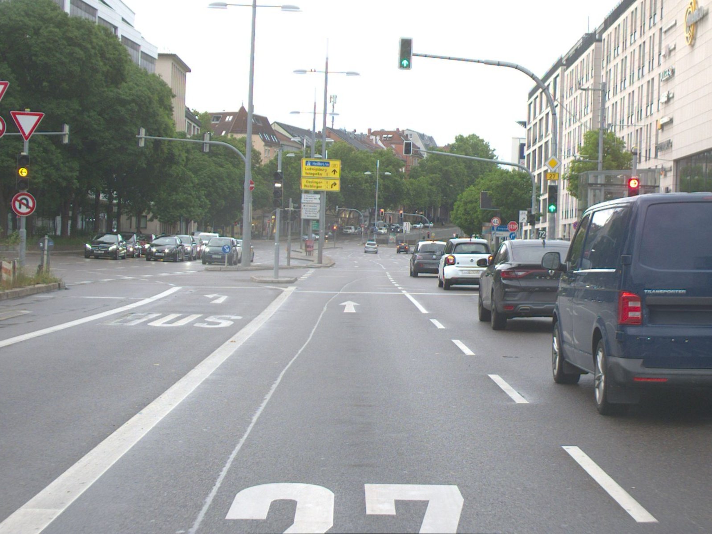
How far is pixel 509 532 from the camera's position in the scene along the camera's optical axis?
320 inches

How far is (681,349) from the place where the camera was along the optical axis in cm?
1253

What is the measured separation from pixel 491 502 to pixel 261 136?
63581 millimetres

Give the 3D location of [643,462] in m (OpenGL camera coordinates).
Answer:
(2.03, -1.37, -10.74)

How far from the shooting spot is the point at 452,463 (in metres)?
10.6

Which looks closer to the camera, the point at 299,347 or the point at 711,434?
the point at 711,434

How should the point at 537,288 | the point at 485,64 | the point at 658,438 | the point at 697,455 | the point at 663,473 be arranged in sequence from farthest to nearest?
the point at 485,64
the point at 537,288
the point at 658,438
the point at 697,455
the point at 663,473

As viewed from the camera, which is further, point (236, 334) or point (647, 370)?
point (236, 334)

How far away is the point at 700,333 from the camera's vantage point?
41.1 feet

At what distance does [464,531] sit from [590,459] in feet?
9.71

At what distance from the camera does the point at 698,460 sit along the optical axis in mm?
11092

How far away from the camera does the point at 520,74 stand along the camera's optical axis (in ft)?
160

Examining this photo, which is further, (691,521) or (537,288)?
(537,288)

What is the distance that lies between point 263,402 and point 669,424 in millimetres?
3894

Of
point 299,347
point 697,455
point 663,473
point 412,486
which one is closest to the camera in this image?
point 412,486

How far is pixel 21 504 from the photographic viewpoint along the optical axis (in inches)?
343

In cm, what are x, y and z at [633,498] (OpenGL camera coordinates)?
(168, -139, -922)

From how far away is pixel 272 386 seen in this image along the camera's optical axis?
16.2 meters

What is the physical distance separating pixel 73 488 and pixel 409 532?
2.41 metres

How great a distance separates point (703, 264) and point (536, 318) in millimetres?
13179

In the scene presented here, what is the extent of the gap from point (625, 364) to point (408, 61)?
120 feet

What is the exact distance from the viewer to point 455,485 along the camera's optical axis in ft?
31.7

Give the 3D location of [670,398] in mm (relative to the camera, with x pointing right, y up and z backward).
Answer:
(2574, -1064, -12447)
